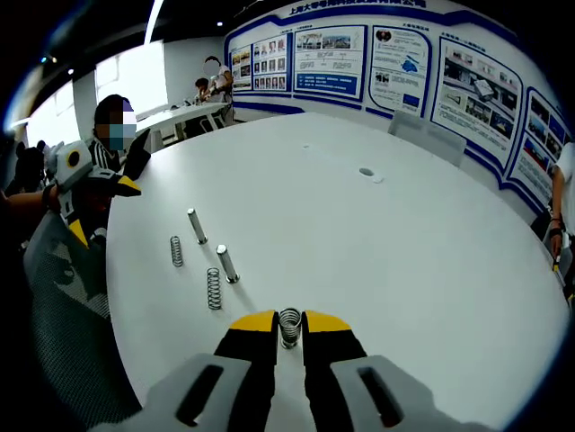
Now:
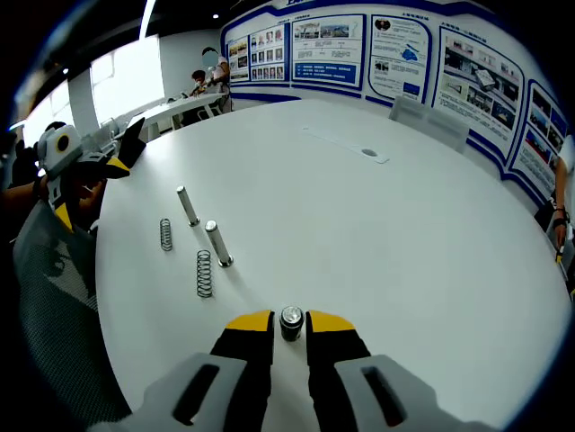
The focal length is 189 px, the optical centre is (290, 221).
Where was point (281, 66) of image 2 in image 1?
[283, 76]
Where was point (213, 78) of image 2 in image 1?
[216, 87]
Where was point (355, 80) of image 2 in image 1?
[356, 92]
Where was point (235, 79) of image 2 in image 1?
[238, 88]
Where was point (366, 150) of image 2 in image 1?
[363, 170]
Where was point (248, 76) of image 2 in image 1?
[250, 86]
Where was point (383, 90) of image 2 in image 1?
[383, 102]
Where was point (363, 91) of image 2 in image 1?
[363, 102]
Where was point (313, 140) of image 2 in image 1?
[313, 159]
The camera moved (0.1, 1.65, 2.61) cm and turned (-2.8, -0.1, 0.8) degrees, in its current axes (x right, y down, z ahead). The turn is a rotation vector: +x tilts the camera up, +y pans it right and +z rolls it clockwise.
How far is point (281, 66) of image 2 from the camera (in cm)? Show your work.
In image 1: (283, 76)
Lens distortion: too large to triangulate
Depth ≈ 227.7 cm
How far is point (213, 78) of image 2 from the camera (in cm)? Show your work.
In image 1: (216, 87)
Lens distortion: too large to triangulate
Depth ≈ 180.6 cm
